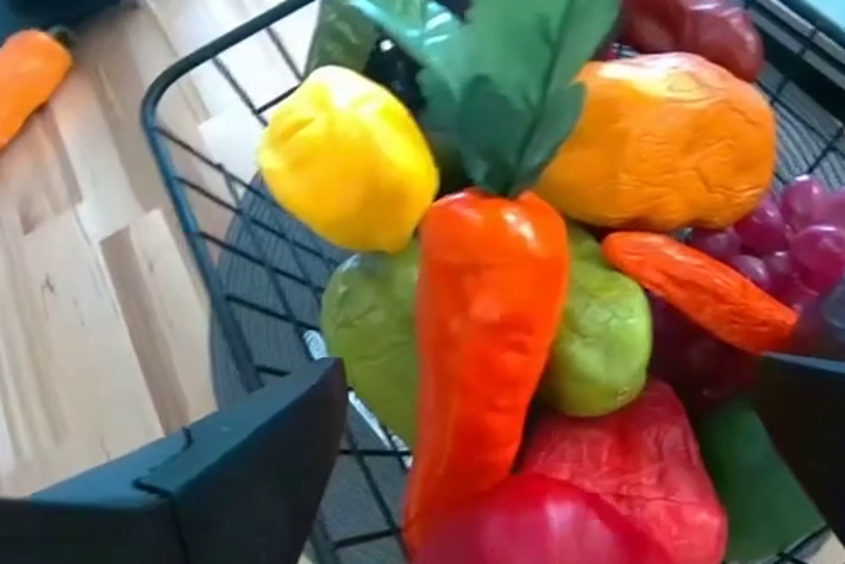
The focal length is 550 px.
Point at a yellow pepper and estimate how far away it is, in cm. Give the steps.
Position in the image: (347, 156)
Edge pixels: (310, 226), (390, 92)
Span in pixels = √((390 − 310)² + (226 − 92)²) = 156 px
True span ≈ 5.0 cm
Depth = focal length × true span / span in pixels = 550 × 5.0 / 156 = 17.6 cm
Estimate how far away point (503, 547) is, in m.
0.112
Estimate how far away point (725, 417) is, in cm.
18.3
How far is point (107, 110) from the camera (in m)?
0.394
